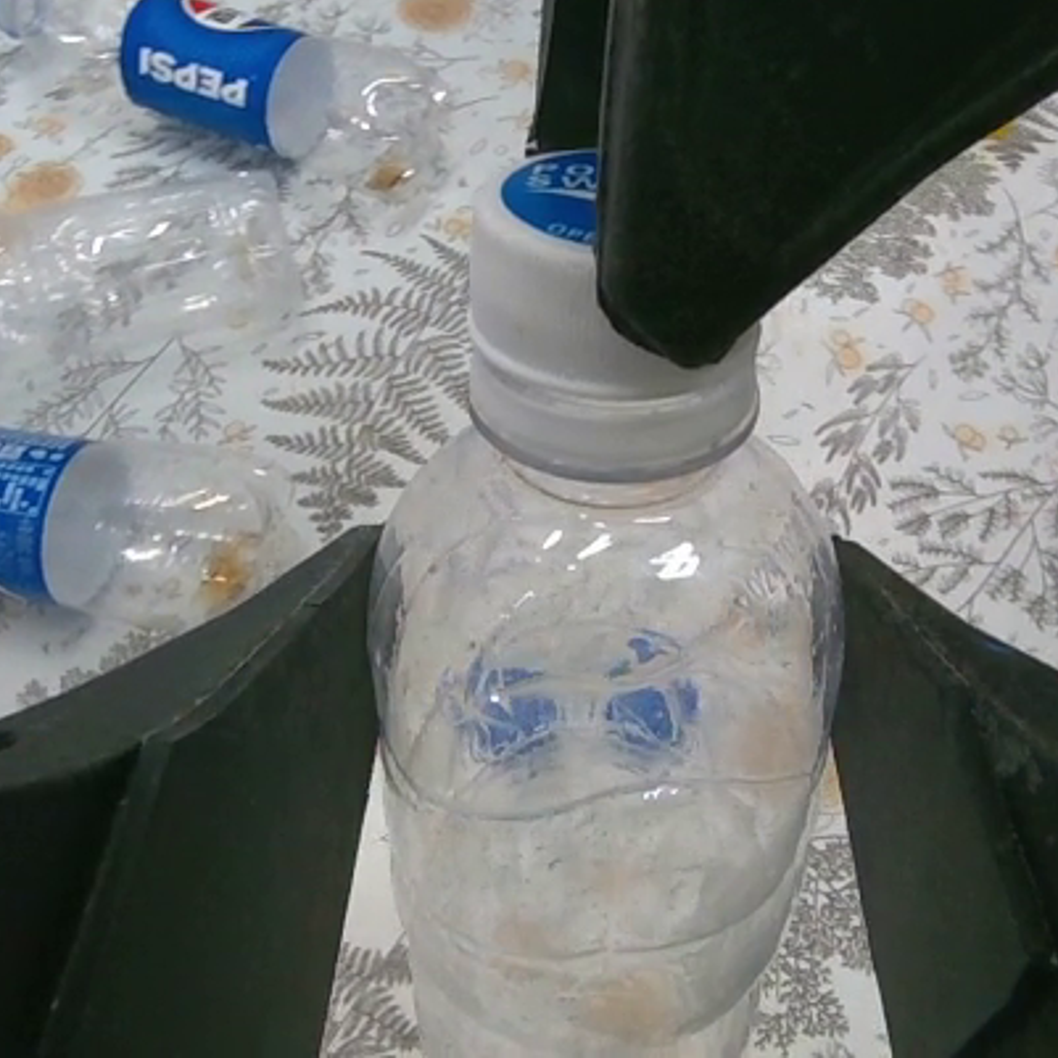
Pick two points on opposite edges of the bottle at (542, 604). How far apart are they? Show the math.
Physical size ≈ 5.7 cm
Edge pixels: (373, 604), (840, 604)
Size in pixels = 840 - 373 = 467 px
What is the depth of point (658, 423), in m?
0.098
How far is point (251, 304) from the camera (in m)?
0.445
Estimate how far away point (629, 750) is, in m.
0.114
